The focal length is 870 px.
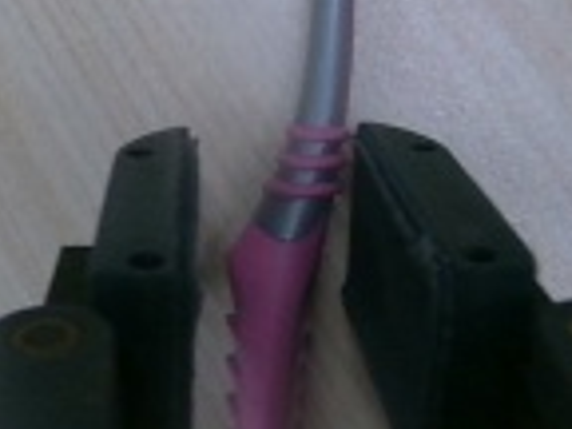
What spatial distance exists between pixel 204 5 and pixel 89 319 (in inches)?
2.29

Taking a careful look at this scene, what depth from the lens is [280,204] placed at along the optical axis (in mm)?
101

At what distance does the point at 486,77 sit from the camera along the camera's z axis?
116 millimetres

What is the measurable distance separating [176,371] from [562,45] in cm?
7.1

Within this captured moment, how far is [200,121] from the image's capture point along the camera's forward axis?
0.381 feet

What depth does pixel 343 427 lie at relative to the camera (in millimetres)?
117

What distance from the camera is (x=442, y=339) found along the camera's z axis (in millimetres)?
75

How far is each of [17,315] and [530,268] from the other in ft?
0.140

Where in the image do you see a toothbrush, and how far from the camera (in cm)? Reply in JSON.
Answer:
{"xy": [315, 29], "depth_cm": 11.0}

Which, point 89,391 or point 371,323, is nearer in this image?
point 89,391

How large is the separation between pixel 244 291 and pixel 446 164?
0.105 ft

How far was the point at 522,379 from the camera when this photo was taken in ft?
0.248

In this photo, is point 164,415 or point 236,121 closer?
point 164,415

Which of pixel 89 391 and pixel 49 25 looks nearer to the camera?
pixel 89 391

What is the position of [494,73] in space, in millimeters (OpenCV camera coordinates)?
(27, -19, 116)

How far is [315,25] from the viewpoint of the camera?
4.32 inches

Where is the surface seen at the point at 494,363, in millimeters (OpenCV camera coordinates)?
(17, 12, 76)

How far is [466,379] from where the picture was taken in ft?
0.251
